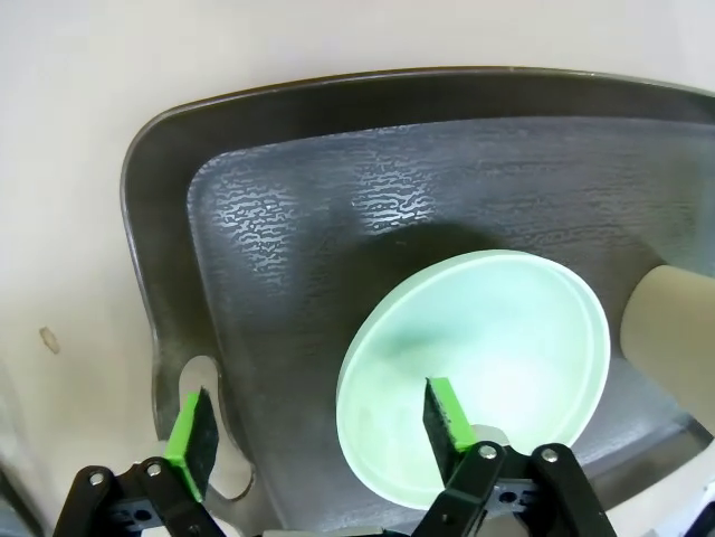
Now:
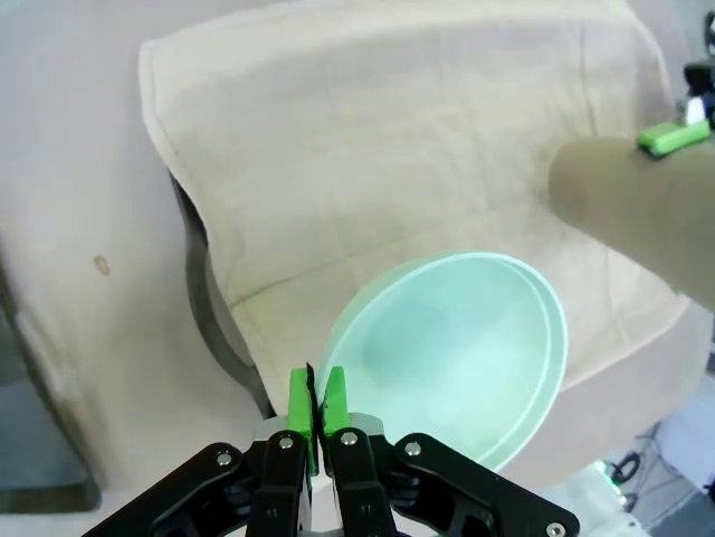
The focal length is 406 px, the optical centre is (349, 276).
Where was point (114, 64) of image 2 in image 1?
[78, 60]
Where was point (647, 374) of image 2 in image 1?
[662, 488]
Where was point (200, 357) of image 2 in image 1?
hidden
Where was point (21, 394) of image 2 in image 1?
out of view
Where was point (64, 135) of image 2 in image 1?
[6, 156]
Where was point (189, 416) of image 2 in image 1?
hidden
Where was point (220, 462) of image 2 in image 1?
on the gripper
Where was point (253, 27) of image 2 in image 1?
[285, 29]
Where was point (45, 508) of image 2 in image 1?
out of view
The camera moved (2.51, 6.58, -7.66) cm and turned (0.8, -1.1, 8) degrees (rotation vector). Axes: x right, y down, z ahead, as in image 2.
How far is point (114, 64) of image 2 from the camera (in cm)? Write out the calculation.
Match in image 1: (78, 60)
Lens distortion: too large to triangulate
Depth: about 22.2 cm
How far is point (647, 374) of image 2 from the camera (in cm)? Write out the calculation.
Match in image 1: (662, 488)
Lens distortion: too large to triangulate
Depth: about 34.7 cm
